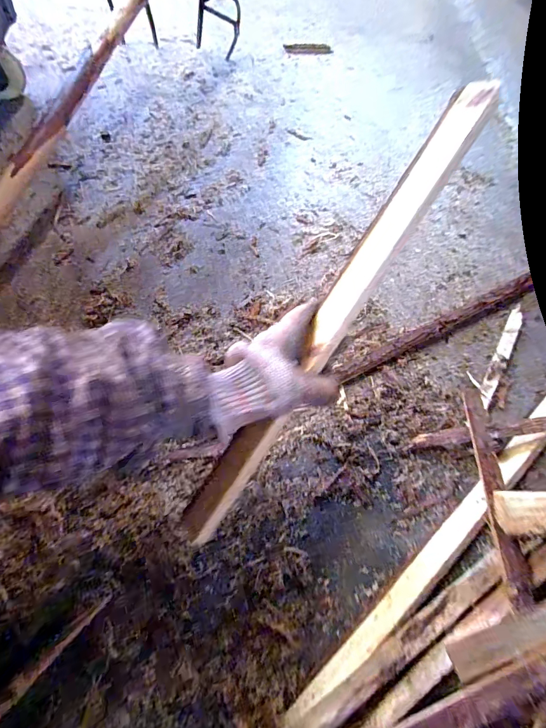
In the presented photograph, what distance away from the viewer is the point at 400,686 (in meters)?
0.313

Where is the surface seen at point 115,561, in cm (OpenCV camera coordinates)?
(-15.7, 19.6, 37.1)

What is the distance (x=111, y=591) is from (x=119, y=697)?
8.0cm

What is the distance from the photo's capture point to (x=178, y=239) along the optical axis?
59.2 centimetres

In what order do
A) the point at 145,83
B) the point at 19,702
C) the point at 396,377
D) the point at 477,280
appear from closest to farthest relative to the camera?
the point at 19,702 < the point at 396,377 < the point at 477,280 < the point at 145,83

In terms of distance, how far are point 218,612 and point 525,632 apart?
260mm

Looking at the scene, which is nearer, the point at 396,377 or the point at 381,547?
the point at 381,547

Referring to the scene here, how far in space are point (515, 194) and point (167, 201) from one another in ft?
2.008

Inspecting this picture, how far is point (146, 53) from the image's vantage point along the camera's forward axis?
0.928 m

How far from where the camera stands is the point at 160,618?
1.146 feet

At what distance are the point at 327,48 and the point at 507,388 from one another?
3.220ft

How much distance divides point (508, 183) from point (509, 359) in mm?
389

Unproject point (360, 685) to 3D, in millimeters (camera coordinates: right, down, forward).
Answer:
(72, 263, 306)

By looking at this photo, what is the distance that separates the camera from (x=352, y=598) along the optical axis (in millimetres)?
361

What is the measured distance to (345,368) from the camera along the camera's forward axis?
479 millimetres

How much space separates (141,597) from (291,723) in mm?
165

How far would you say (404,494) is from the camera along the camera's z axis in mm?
410

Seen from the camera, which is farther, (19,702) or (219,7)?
(219,7)

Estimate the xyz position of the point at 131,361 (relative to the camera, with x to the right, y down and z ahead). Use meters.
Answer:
(-0.103, -0.002, 0.272)

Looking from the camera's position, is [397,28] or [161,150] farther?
[397,28]

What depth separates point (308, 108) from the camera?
0.810m

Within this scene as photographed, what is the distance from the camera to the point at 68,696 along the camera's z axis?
1.049 ft

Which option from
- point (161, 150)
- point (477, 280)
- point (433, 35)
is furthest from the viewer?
point (433, 35)
